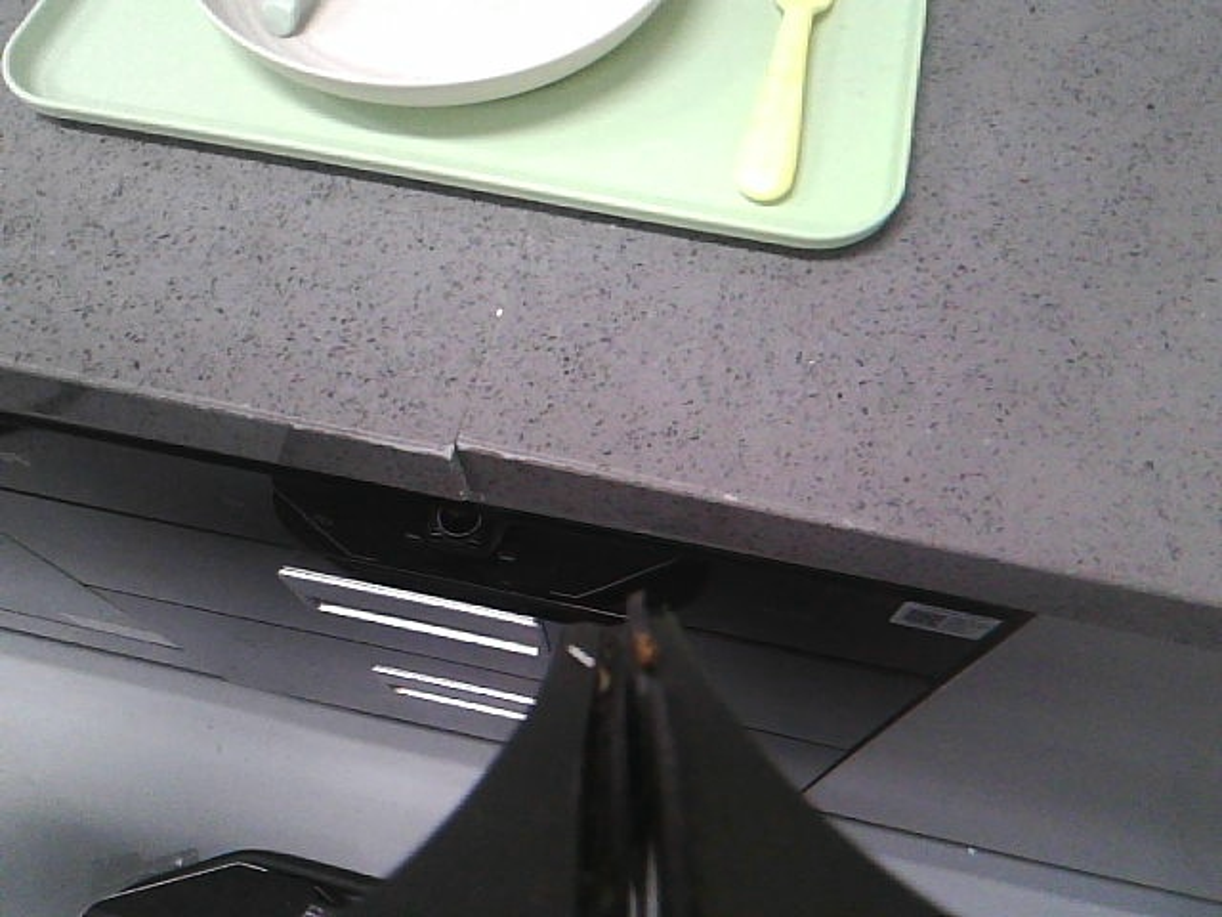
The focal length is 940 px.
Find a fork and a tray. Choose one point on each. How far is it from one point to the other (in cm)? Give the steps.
Fork: pixel (766, 172), depth ≈ 37.3 cm
Tray: pixel (634, 138), depth ≈ 38.7 cm
Gap in the image plane ≈ 5.5 cm
Depth gap = 38.7 − 37.3 = 1.4 cm
Distance = √(gap in the image plane² + depth gap²) = √(5.5² + 1.4²) = 5.7 cm
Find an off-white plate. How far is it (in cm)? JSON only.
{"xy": [401, 52], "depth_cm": 41.1}
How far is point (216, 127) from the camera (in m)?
0.38
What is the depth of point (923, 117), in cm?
39.2
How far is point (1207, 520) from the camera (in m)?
0.31
